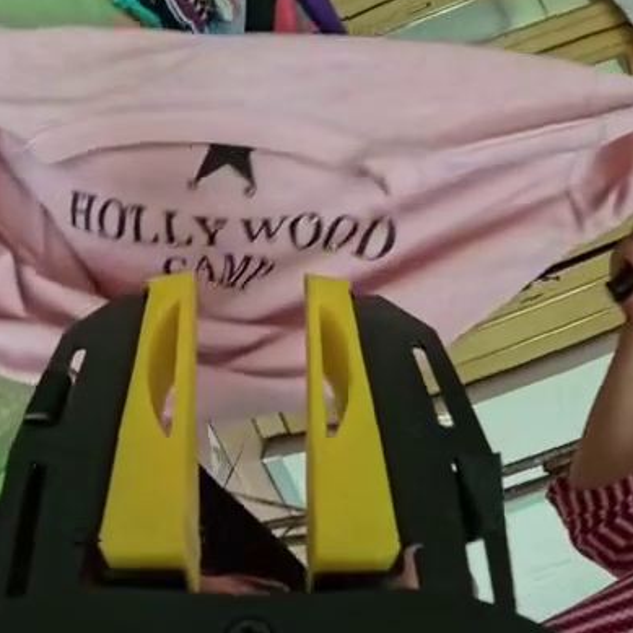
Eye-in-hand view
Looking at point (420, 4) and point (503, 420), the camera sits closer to point (420, 4).
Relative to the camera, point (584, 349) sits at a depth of 1.49 m.
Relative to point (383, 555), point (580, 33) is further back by 1.13 m.
